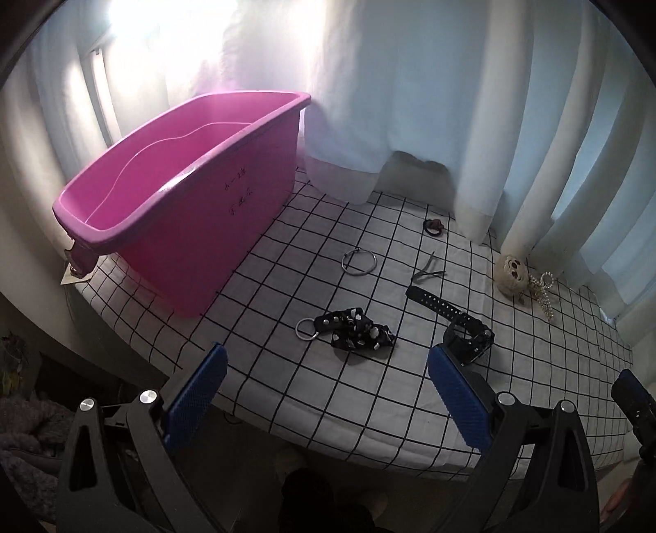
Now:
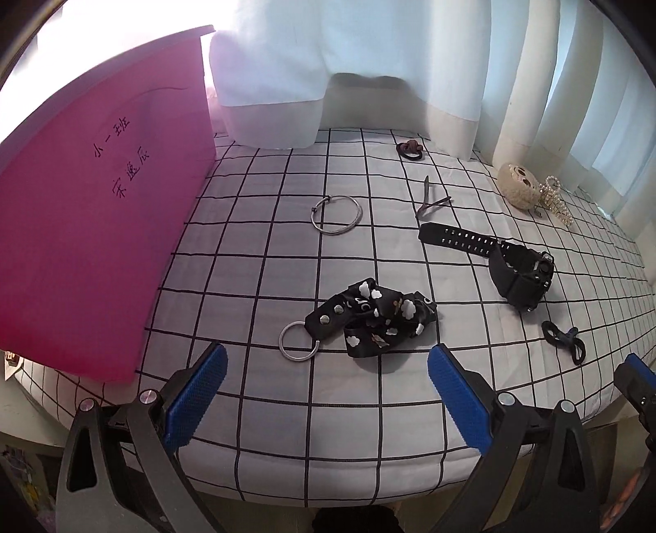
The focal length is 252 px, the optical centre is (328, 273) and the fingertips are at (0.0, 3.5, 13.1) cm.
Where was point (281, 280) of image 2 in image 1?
[309, 292]
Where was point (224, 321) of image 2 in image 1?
[268, 304]
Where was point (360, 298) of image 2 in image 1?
[349, 317]
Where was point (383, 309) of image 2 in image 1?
[359, 327]
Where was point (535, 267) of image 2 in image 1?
[475, 337]
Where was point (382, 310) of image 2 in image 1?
[358, 328]
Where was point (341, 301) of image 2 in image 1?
[338, 315]
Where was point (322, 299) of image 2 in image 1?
[329, 311]
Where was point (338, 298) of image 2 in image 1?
[338, 313]
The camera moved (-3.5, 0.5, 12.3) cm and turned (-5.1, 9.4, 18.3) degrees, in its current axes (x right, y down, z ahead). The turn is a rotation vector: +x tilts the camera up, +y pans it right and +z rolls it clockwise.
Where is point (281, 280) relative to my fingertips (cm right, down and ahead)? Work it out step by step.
In image 1: (309, 292)
Lens distortion: too large to triangulate
Depth by eye ≈ 20.1 cm
Right of the camera = (x - centre x) * depth / focal length = (281 - 328) * 20.1 / 252 = -3.7 cm
Down from the camera = (y - centre y) * depth / focal length = (280 - 273) * 20.1 / 252 = 0.6 cm
Offset = (right, down, depth) - fingertips = (-3.7, 0.6, 20.1) - (0.0, 3.5, 13.1) = (-3.7, -2.9, 7.0) cm
Between the fingers? no
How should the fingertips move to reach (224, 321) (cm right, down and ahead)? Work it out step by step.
In image 1: (268, 304)
Lens distortion: too large to triangulate
Depth by eye ≈ 18.1 cm
Right of the camera ≈ -8.0 cm
Down from the camera ≈ 3.7 cm
Offset = (right, down, depth) - fingertips = (-8.0, 3.7, 18.1) - (0.0, 3.5, 13.1) = (-8.0, 0.2, 5.0) cm
Between the fingers? no
